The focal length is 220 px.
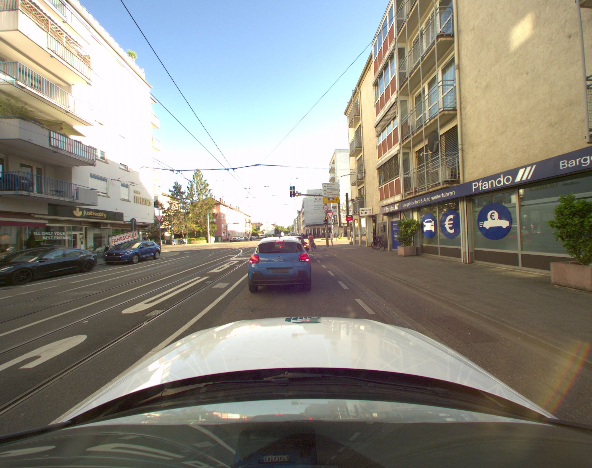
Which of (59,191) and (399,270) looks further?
(59,191)

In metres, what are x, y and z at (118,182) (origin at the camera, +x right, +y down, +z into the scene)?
(-15.91, -4.34, 19.45)

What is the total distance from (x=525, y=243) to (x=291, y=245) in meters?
6.70

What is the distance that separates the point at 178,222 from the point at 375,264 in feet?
195

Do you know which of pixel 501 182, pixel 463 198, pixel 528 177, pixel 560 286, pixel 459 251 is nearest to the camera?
pixel 560 286

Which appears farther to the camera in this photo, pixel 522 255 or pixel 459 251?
pixel 459 251

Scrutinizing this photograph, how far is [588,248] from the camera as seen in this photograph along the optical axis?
14.7 feet

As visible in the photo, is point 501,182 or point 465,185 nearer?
point 501,182

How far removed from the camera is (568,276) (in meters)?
4.57

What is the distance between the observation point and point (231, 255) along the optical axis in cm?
1719

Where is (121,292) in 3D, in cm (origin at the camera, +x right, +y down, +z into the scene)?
(-515, 170, 637)

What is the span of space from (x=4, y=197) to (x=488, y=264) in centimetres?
2239

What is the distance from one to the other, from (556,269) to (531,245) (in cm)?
177

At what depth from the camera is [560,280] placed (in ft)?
15.4

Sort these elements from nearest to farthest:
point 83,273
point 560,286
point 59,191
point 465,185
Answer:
1. point 560,286
2. point 465,185
3. point 83,273
4. point 59,191

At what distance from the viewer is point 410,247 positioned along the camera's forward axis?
11.3 m

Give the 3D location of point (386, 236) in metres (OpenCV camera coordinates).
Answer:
(6.01, 0.24, 15.41)

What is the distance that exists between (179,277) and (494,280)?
10086 mm

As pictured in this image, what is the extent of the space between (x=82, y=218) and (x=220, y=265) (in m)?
12.6

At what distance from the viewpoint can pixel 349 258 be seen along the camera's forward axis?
12233 mm

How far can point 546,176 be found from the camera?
521cm

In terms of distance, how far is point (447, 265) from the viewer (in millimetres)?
7974

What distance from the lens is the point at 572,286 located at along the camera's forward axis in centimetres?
452
